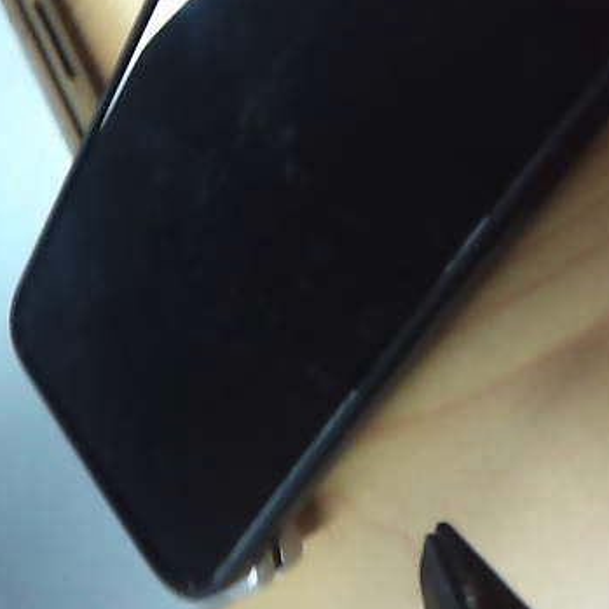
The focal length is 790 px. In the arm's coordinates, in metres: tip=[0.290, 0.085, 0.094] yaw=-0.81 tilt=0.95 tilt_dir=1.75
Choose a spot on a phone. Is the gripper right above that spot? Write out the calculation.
Phone: at (388, 32)
Spot straight below the gripper: (456, 446)
Offset right in the picture: about -0.005 m
Offset up in the picture: about 0.068 m
Picture right, in the arm's axes = (cos(yaw), sin(yaw)) = (cos(-0.81), sin(-0.81)) = (0.689, -0.724)
Picture up, in the arm's axes = (-sin(yaw), cos(yaw)) = (0.724, 0.689)
Move = offset right * picture right + offset up * picture up = -0.005 * (0.689, -0.724) + 0.068 * (0.724, 0.689) = (0.046, 0.050) m
Target = tip + move = (0.290, 0.085) + (0.046, 0.050) = (0.336, 0.135) m
Length of the move = sqrt(0.046^2 + 0.050^2) = 0.068 m
Lined up (within 0.02 m)? 0.068 >= 0.02, so no
